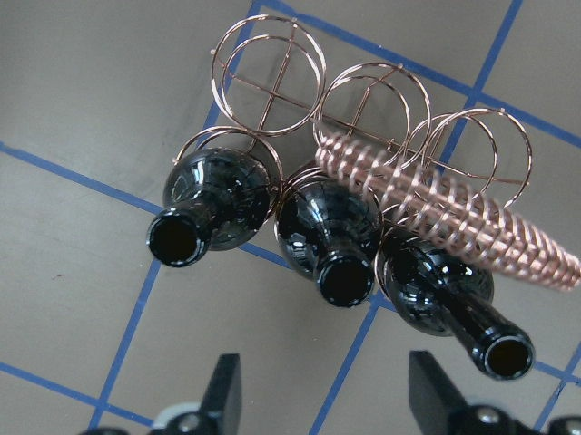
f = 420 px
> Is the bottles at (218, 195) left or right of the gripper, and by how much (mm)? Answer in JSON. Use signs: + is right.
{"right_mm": -55}
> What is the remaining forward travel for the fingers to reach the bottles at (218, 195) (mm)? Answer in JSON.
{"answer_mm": 86}
